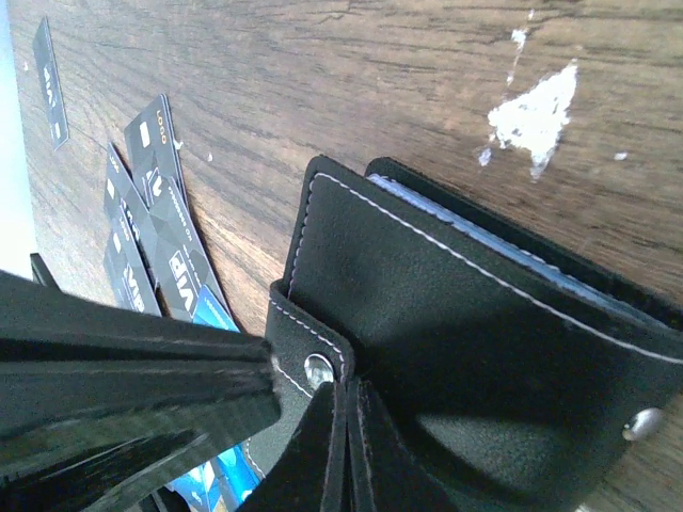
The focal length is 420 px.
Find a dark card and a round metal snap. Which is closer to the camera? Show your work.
Dark card: pixel (46, 64), depth ≈ 31.6 cm
Round metal snap: pixel (318, 368), depth ≈ 9.9 cm
Compare the depths: 9.9 < 31.6
Answer: round metal snap
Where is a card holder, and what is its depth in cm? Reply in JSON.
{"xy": [510, 356], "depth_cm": 7.0}
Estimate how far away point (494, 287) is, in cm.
7.0
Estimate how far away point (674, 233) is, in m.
0.07
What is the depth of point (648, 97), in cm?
6.4
